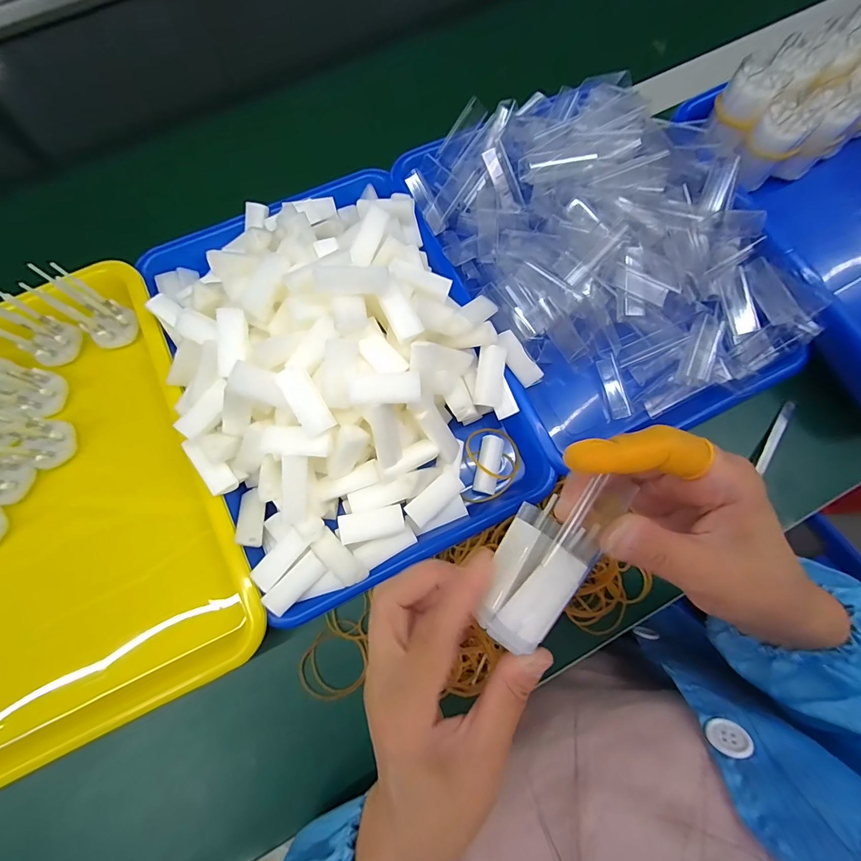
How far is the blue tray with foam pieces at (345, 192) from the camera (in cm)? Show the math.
Endpoints: (287, 197), (426, 560)
Actual size ~ 29.0 cm
Size in pixels = sqrt((426 - 287)**2 + (560 - 197)**2) = 389 px
Focal length ~ 410 px
Depth = focal length * actual size / size in pixels = 410 * 29.0 / 389 = 30.6 cm
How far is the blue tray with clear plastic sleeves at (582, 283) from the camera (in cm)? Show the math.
Endpoints: (530, 98), (715, 414)
Actual size ~ 31.2 cm
Size in pixels = sqrt((715 - 530)**2 + (414 - 98)**2) = 366 px
Depth = focal length * actual size / size in pixels = 410 * 31.2 / 366 = 35.0 cm
